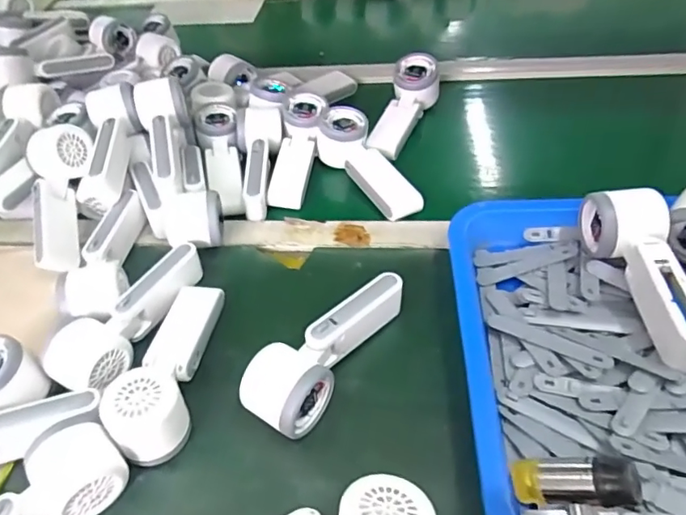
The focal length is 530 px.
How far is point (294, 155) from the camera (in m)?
0.605
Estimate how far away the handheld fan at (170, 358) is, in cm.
44.2
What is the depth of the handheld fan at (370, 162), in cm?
60.1
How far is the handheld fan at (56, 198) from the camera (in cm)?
56.3
